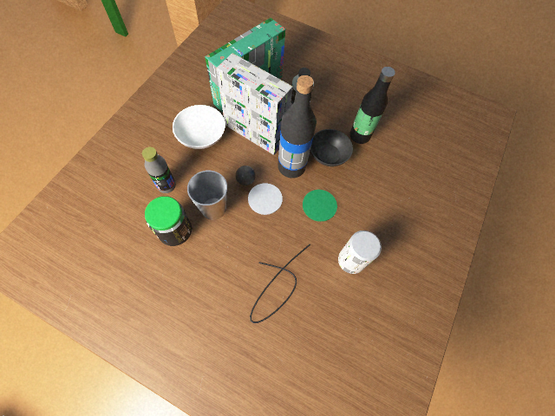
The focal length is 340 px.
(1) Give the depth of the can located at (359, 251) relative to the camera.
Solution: 0.69m
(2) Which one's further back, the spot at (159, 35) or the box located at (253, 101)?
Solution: the spot at (159, 35)
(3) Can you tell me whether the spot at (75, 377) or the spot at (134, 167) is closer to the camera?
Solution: the spot at (134, 167)
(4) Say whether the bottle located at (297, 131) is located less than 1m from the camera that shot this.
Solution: yes
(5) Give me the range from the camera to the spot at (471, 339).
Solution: 1.62m
